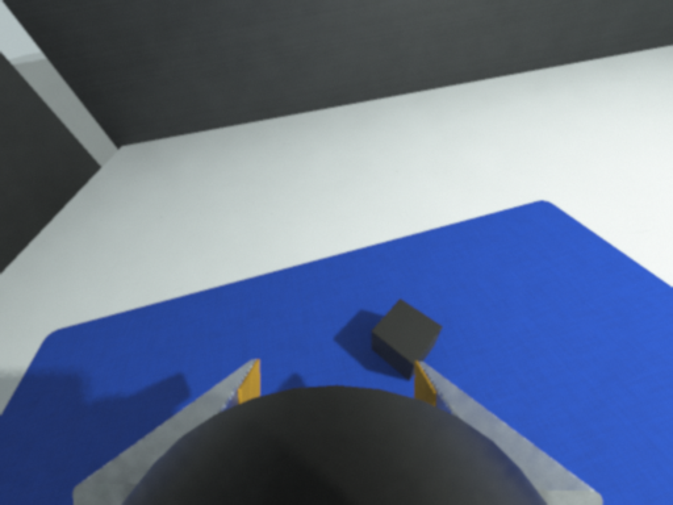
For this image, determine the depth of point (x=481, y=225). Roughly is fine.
It's about 10 inches away.

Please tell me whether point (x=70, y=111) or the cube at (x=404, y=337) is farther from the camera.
Point (x=70, y=111) is the more distant one.

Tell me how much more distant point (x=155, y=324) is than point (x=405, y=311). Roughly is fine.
It's 2 inches farther away.

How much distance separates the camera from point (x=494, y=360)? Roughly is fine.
Around 7 inches.

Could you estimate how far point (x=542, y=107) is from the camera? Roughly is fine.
Estimated at 17 inches.

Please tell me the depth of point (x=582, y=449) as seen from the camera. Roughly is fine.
I'd estimate 6 inches.

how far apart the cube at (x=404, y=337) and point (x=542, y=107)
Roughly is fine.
It's about 20 inches.

